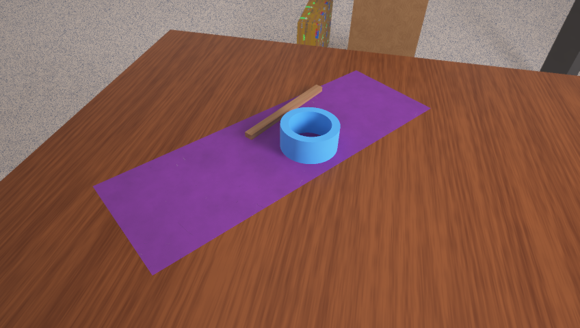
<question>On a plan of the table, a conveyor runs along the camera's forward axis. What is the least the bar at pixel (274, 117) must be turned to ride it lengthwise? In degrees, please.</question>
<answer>37</answer>
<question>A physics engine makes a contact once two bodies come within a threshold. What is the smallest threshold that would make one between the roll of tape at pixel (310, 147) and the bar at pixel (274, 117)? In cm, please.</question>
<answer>3.7</answer>
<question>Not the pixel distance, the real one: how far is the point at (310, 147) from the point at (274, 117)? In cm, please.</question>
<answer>14.2</answer>
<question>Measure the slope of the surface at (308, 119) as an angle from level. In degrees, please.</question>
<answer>90</answer>
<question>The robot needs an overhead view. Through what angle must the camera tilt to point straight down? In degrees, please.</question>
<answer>48</answer>
